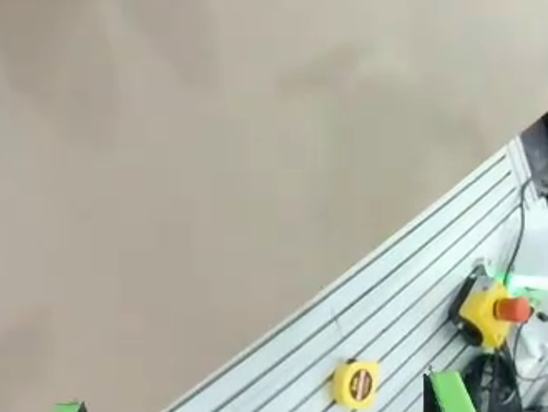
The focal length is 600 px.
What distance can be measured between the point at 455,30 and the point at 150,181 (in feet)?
1.46

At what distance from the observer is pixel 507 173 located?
975 millimetres

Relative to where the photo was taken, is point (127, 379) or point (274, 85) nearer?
point (127, 379)

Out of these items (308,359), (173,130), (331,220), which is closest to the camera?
(173,130)

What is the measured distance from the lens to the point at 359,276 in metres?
0.74

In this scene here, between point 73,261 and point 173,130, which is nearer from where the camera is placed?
point 73,261

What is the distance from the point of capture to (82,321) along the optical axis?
1.277 ft

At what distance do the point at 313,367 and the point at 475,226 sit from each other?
37.8 cm

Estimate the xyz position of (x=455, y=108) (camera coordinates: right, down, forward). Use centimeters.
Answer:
(20.9, -11.2, 66.9)

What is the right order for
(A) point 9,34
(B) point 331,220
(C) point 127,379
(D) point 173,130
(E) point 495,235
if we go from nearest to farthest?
1. (A) point 9,34
2. (C) point 127,379
3. (D) point 173,130
4. (B) point 331,220
5. (E) point 495,235

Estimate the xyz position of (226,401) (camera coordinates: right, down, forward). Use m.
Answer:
(-0.049, 0.206, 0.613)

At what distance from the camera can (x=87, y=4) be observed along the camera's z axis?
1.338ft

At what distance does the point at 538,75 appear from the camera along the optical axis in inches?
31.90

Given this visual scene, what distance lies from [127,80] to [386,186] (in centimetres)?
27.8

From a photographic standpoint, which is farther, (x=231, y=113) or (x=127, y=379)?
(x=231, y=113)

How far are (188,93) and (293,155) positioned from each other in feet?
0.36

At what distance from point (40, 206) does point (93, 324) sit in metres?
0.09

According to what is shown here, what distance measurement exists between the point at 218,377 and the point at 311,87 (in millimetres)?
311

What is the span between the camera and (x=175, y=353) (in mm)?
430

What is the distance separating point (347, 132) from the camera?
558 mm

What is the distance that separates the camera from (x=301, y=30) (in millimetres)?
533

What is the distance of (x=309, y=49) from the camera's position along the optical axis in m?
0.54

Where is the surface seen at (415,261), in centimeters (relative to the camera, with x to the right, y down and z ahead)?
(19.5, 7.5, 81.2)
